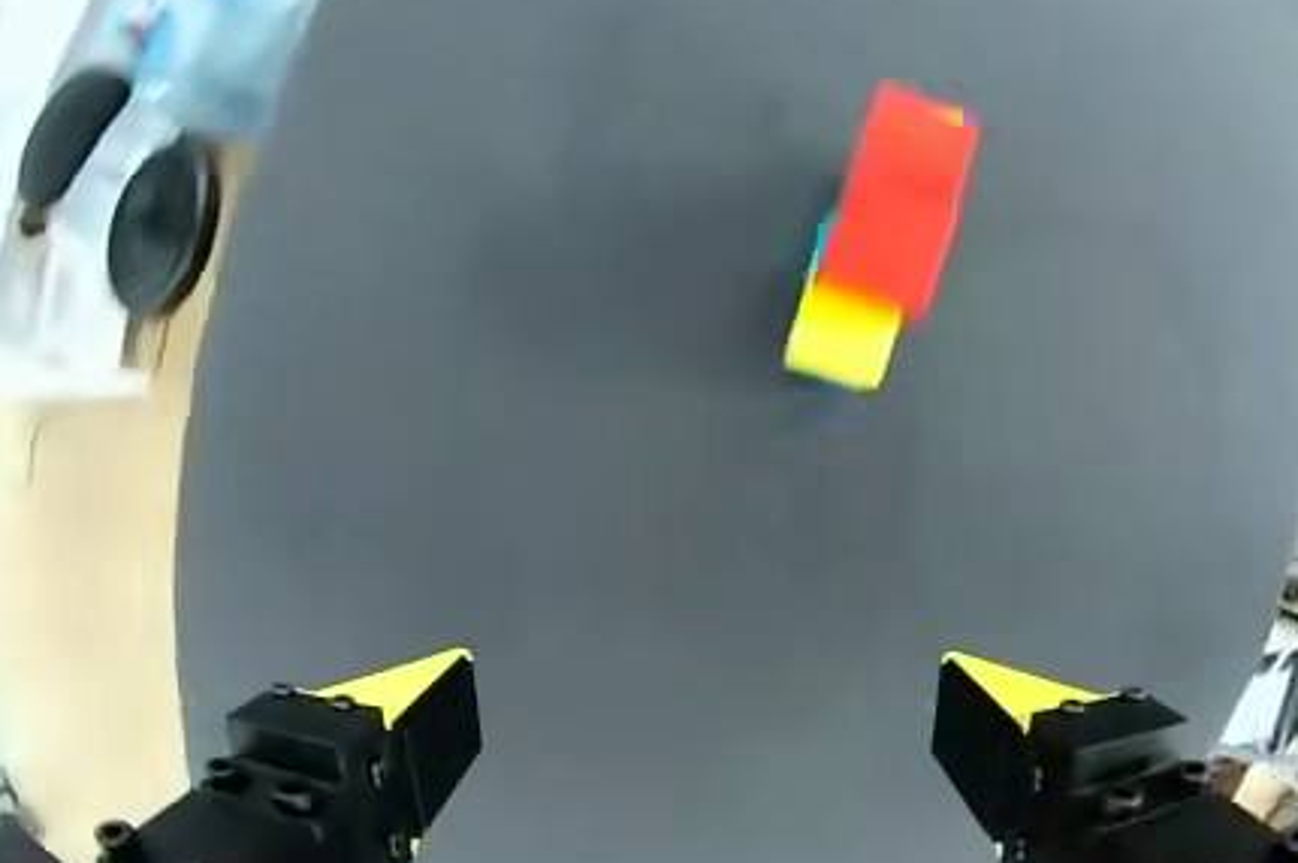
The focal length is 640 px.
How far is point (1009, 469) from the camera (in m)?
0.270
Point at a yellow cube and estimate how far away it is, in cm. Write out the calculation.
Pixel: (843, 333)
Edges: (793, 321), (889, 350)
Size in the image = sqrt((889 - 793)^2 + (350 - 321)^2) = 100 px
Real size ≈ 3.1 cm
Distance = focal length * real size / size in the image = 640 * 3.1 / 100 = 19.8 cm
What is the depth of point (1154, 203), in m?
0.258
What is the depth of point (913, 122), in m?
0.155
